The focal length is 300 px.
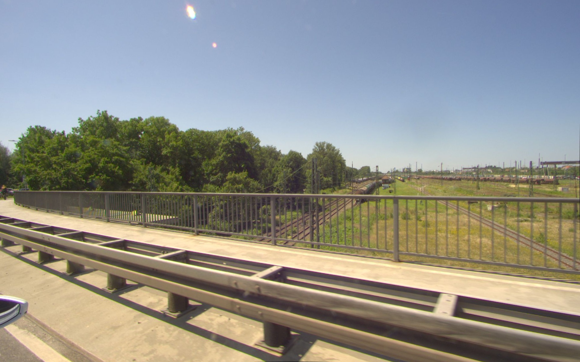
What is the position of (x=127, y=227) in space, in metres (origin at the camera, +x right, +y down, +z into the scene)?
(-4.70, 1.13, 8.57)

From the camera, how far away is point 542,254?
34.6 meters

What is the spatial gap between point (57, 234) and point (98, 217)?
7.32 m

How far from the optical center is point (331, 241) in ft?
132

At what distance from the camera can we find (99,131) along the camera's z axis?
60.1 metres

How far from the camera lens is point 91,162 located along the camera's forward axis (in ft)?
146

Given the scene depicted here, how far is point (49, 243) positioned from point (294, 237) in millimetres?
45012

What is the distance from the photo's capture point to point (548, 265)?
99.6 feet

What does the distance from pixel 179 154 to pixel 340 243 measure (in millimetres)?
47530

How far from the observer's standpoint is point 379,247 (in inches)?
1549

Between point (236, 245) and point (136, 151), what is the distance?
112ft

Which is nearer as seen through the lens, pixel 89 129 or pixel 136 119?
pixel 89 129

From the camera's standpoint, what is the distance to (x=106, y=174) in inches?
1717

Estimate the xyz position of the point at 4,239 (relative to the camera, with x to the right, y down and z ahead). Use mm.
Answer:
(-6575, 1184, 6833)

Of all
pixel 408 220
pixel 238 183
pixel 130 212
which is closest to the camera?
pixel 130 212

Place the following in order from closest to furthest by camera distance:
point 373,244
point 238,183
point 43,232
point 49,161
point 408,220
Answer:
point 43,232 < point 373,244 < point 49,161 < point 238,183 < point 408,220

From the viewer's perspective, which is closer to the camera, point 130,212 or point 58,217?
point 130,212

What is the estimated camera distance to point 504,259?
1272 inches

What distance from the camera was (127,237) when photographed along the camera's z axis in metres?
7.21

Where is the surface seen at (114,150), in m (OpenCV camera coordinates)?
(-30.28, -5.88, 51.11)

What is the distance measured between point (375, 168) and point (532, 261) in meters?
35.5

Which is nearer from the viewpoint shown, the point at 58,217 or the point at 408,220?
the point at 58,217

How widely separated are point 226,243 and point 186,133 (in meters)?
44.1
